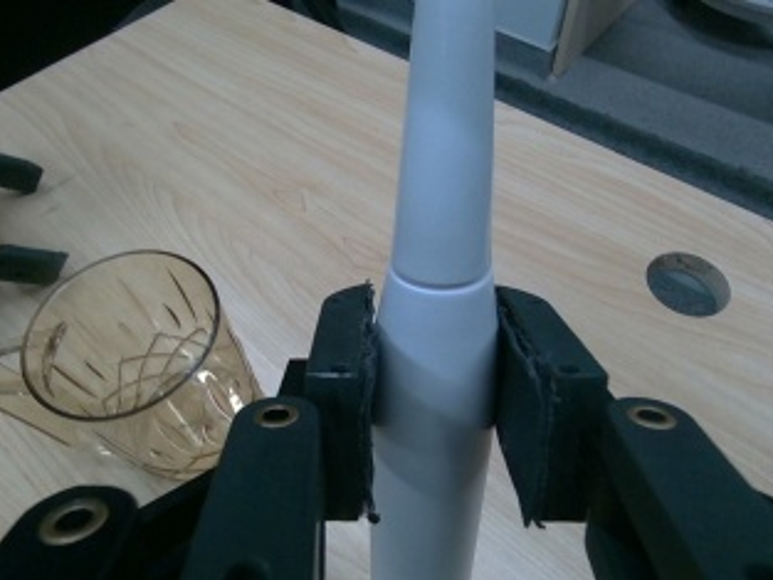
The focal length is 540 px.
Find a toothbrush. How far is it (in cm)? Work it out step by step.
Pixel: (443, 260)
Endpoints: (380, 294), (494, 298)
Span in the image = √((494 − 380)² + (298 − 294)²) = 114 px
True span ≈ 1.8 cm
Depth = focal length × true span ÷ span in the image = 540 × 1.8 ÷ 114 = 8.5 cm
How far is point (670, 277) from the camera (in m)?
0.335
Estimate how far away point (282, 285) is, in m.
0.339
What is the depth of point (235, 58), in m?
0.481
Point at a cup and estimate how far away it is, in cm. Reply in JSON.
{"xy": [127, 359], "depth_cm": 26.8}
